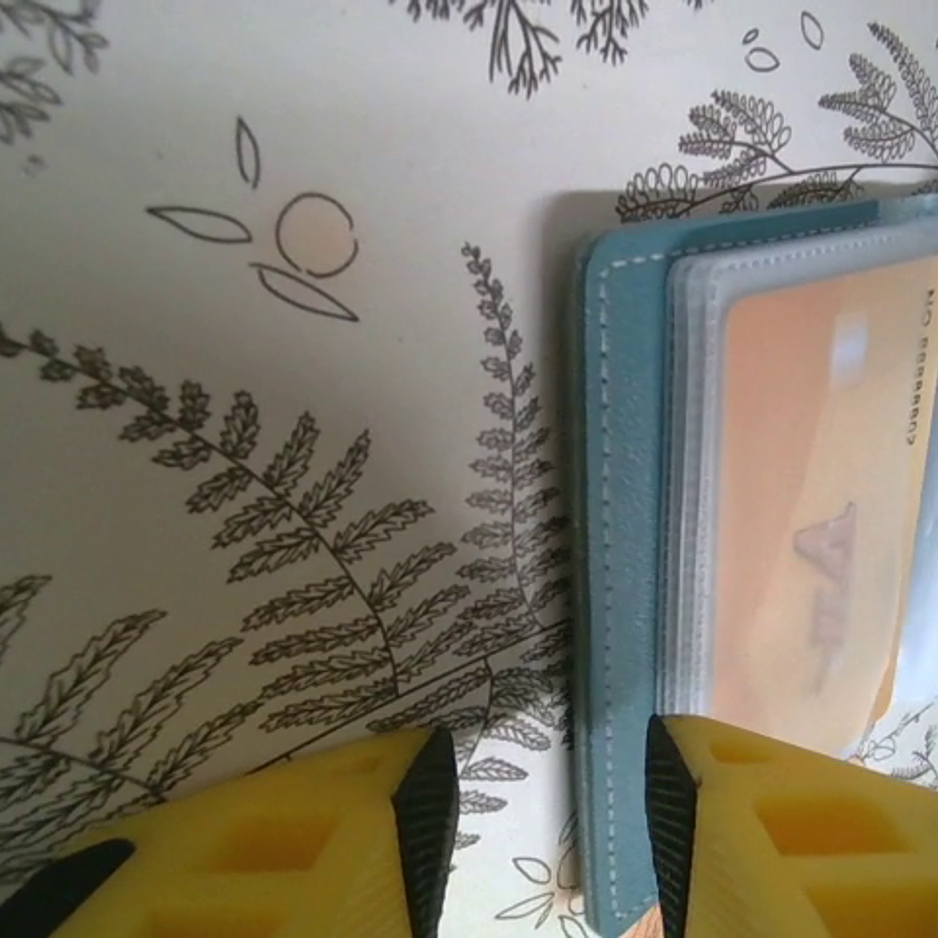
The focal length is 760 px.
Which way across the photo must the card holder located at <647, 360> be dragged so that it reaches the orange-yellow credit card located at <829, 360>? Answer right or left. Return JSON. Answer: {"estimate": "right"}
Would advancing the gripper 4.8 cm along its pointing direction leave the fingertips short of the point level with the orange-yellow credit card located at <829, 360>? Return JSON. Answer: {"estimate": false}
